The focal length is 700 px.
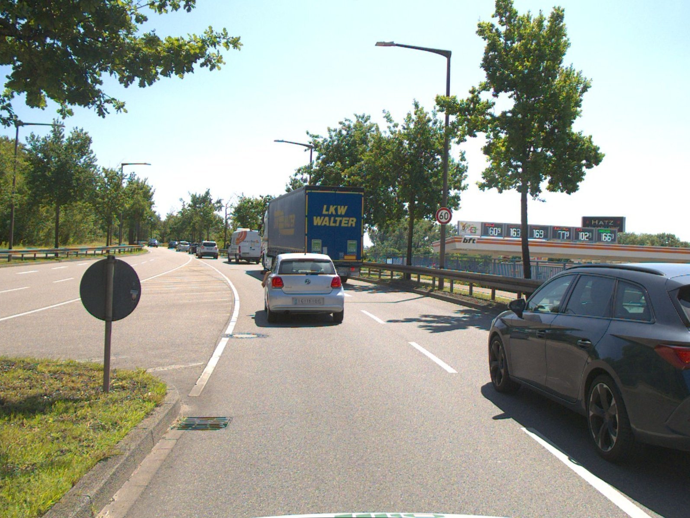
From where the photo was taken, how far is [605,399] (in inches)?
213

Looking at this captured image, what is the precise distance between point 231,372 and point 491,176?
11319 mm

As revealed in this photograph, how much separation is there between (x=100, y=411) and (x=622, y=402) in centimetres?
424

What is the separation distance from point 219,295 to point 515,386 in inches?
631

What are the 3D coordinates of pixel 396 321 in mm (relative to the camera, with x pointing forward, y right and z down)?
(15325, 1122, 1308)

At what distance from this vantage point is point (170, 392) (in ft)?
23.3

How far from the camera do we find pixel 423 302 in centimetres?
2086

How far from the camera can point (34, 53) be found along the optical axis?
7699 millimetres

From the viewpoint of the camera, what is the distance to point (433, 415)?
6565mm

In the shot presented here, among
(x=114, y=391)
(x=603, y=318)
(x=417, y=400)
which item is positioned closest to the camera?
(x=603, y=318)

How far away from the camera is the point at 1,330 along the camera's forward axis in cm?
1314

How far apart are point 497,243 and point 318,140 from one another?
15.6 metres

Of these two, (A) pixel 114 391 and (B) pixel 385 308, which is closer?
(A) pixel 114 391

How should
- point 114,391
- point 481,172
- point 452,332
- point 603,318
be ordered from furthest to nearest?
point 481,172, point 452,332, point 114,391, point 603,318

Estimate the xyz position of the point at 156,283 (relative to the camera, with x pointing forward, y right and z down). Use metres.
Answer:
(28.83, -7.78, 0.96)

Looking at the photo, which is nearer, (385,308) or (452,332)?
(452,332)

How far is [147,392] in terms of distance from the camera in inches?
271

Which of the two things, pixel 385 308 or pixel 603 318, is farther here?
pixel 385 308

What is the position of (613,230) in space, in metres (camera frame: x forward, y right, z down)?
(50.37, 19.55, -1.96)

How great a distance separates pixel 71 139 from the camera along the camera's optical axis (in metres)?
52.7

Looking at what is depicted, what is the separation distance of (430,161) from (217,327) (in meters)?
18.6

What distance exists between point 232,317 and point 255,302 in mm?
4416

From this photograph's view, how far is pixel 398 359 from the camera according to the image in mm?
10085
